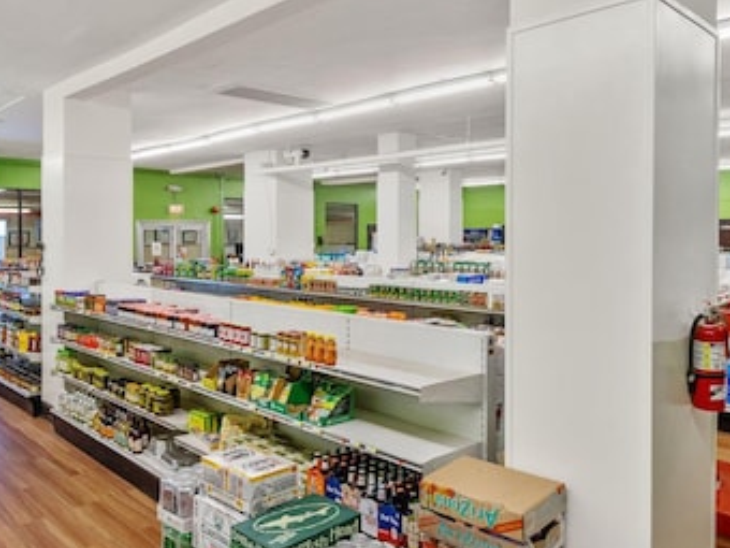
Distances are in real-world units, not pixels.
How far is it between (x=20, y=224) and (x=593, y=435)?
43.6ft

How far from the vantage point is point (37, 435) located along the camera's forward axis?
6121 millimetres

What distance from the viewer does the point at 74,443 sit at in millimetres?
5776

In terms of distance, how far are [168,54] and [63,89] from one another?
198cm

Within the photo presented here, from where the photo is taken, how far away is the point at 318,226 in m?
20.3

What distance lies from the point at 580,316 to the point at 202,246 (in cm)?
1413

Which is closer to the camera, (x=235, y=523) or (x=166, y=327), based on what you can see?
(x=235, y=523)

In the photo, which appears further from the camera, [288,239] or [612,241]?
[288,239]

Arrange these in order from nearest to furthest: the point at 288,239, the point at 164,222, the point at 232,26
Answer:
the point at 232,26
the point at 288,239
the point at 164,222

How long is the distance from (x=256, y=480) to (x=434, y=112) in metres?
6.23

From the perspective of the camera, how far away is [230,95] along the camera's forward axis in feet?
22.9

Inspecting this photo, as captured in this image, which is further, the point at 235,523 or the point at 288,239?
the point at 288,239

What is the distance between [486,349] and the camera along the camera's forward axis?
2.95m

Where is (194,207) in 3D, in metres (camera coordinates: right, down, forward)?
(-4.23, -1.69, 15.80)

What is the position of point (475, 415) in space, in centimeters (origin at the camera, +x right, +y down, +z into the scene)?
(53, 66, 303)

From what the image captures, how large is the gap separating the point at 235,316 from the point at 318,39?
7.60 ft

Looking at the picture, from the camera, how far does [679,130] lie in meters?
2.16

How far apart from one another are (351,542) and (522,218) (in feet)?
4.51

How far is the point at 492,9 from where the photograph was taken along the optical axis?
429cm

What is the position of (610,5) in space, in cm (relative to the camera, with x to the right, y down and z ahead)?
(85, -92, 209)

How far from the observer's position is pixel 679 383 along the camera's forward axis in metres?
2.26

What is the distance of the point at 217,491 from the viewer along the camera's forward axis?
2.77 metres

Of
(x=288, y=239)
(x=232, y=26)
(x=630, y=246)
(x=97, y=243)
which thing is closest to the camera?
(x=630, y=246)
